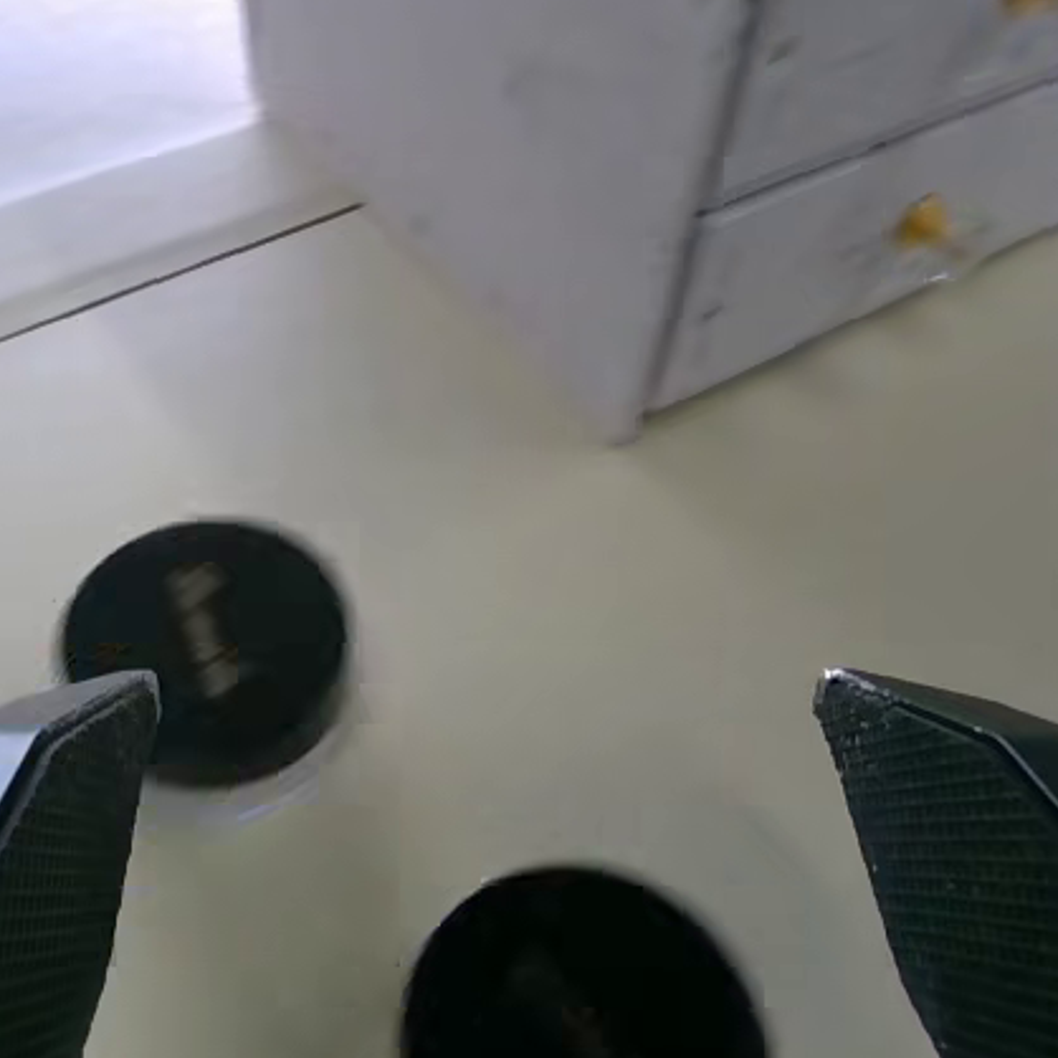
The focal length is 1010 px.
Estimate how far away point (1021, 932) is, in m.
0.071
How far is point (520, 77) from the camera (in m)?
0.204
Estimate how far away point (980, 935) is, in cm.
7.5
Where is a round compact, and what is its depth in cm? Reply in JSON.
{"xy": [583, 1039], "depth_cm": 13.5}
